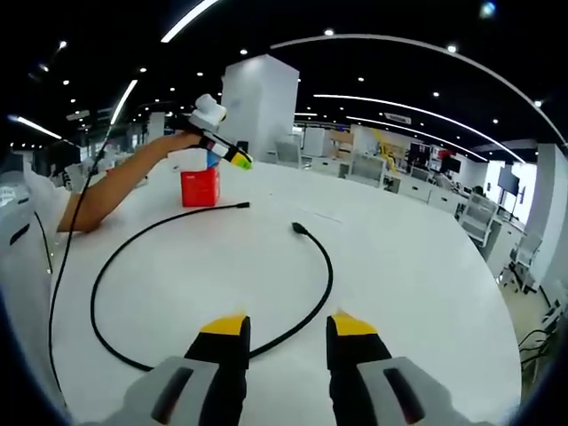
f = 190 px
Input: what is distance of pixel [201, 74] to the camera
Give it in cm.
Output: That's 284.8 cm.
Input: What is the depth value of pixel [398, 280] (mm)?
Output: Close to 236 mm.
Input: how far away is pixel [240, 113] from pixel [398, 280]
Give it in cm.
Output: Around 322.5 cm, point to point.
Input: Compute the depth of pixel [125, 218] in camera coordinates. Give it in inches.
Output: About 12.7 in.
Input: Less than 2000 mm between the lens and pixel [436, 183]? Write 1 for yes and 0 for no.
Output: 0
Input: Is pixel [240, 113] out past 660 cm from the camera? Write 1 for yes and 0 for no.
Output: 0
